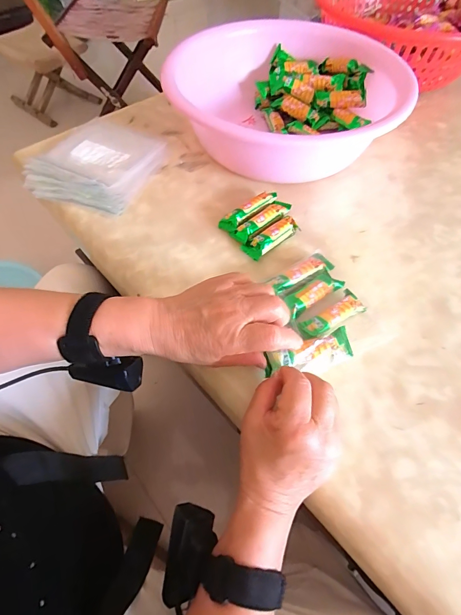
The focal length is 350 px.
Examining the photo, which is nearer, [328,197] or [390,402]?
[390,402]

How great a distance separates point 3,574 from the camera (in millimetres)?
198

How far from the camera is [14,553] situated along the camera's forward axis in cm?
21.1

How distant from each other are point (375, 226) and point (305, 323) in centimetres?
20.2

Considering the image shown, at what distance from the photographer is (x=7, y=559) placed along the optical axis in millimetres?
206

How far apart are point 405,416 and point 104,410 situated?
41.4 centimetres

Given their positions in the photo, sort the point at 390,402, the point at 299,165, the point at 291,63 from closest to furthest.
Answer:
the point at 390,402 < the point at 299,165 < the point at 291,63

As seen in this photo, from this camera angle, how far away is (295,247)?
1.469 ft

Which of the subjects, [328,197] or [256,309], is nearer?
[256,309]

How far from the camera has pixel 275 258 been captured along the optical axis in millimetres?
436

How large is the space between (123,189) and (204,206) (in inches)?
4.47

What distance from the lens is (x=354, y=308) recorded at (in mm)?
380

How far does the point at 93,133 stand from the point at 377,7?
2.301 ft

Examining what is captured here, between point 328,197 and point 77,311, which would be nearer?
point 77,311

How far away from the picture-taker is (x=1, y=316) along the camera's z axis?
0.939 feet

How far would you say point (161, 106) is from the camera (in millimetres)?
601

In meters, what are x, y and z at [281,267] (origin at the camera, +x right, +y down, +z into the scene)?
(0.062, -0.050, 0.426)

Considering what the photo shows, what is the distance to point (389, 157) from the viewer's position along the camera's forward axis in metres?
0.55

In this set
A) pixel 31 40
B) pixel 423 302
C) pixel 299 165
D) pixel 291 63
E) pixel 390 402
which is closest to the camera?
pixel 390 402

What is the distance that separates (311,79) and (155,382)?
69.1 centimetres

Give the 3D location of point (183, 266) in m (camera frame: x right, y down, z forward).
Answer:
(-0.058, -0.050, 0.425)

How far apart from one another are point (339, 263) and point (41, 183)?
41.5 centimetres

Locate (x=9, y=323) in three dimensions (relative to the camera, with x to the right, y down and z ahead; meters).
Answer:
(-0.183, 0.013, 0.287)
